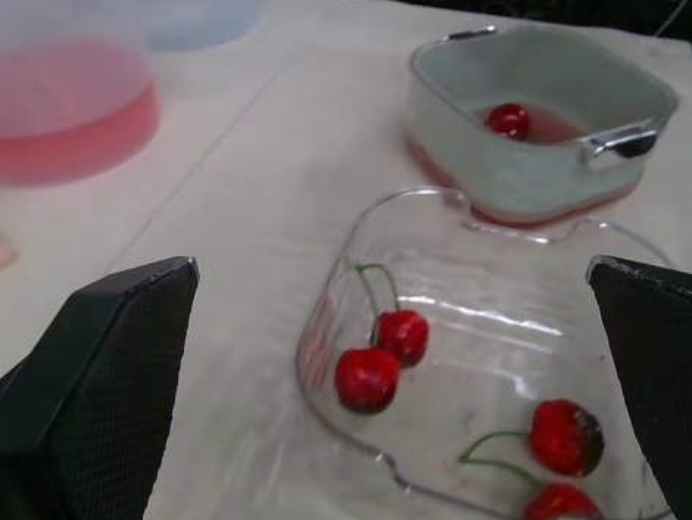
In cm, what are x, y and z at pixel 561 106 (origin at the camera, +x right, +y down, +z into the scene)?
(17.3, -12.3, 46.1)

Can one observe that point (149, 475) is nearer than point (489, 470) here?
Yes

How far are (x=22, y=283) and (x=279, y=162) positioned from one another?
7.60 inches

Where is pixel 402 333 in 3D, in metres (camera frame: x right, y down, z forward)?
(0.028, 0.037, 0.291)

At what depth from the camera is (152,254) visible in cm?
36.8

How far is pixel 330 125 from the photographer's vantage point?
47.8 centimetres

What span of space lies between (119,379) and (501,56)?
447 millimetres

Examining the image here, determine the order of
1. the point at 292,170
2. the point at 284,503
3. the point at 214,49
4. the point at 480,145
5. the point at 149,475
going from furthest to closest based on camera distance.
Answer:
the point at 214,49, the point at 292,170, the point at 480,145, the point at 284,503, the point at 149,475

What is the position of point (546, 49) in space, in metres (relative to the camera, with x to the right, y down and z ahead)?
(0.158, -0.166, 0.449)

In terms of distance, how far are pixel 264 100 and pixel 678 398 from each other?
0.473 m

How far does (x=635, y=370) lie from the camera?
88 mm

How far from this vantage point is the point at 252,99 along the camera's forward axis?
1.670 ft

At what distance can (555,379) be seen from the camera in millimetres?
304

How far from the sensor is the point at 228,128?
475mm

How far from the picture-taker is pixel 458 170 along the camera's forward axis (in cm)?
37.4

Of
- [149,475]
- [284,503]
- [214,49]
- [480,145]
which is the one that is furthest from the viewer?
[214,49]

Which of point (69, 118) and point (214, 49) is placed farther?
point (214, 49)

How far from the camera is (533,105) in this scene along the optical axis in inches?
18.69

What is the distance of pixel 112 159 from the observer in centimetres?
43.2

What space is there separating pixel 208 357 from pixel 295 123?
9.46 inches

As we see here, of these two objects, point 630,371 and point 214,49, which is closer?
point 630,371

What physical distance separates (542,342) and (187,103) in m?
0.358

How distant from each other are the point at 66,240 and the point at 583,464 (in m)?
0.327
